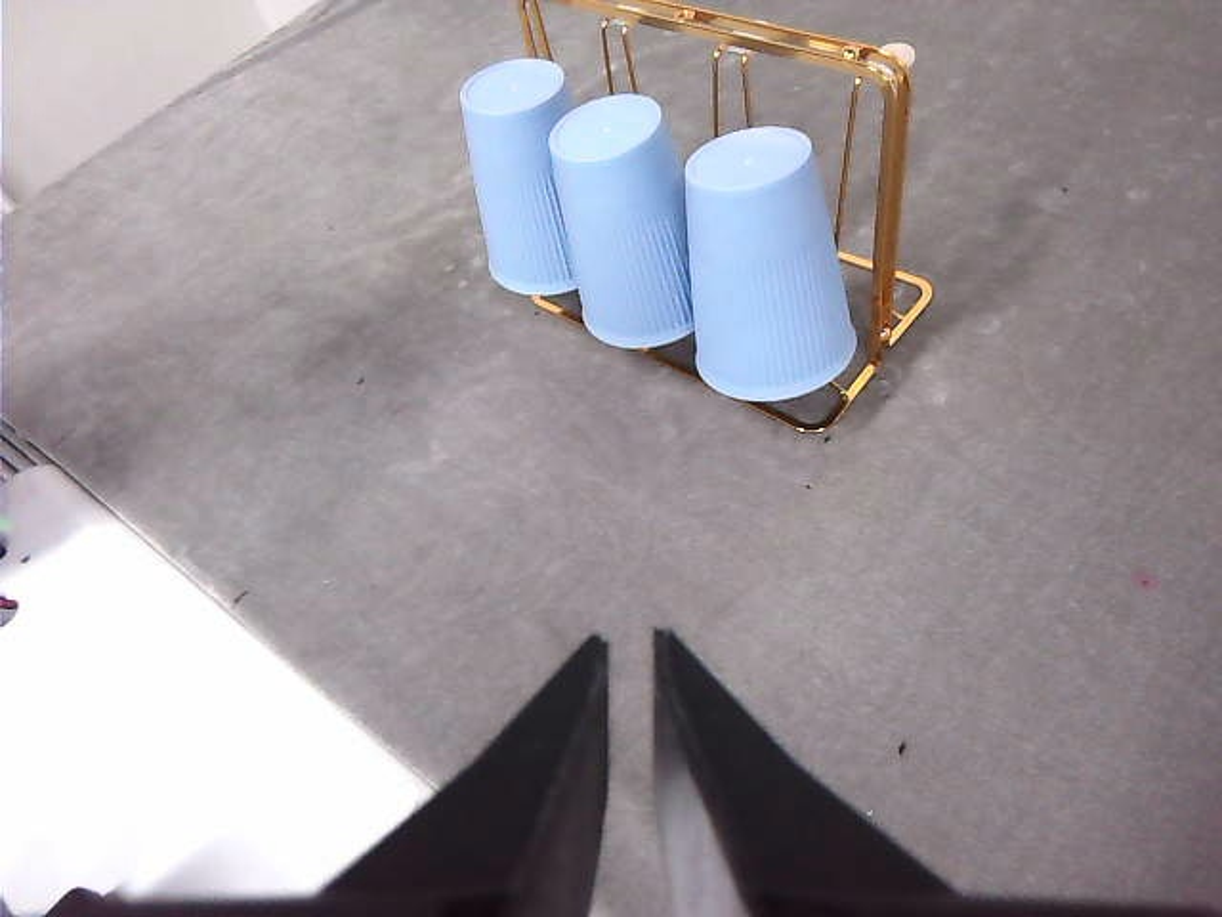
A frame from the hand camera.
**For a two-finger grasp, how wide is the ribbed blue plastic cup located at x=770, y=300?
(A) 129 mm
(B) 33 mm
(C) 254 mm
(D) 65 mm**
(D) 65 mm

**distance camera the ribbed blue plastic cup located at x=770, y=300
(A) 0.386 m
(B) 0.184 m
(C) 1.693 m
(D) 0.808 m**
(A) 0.386 m

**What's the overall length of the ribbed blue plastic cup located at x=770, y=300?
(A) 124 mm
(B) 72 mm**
(A) 124 mm

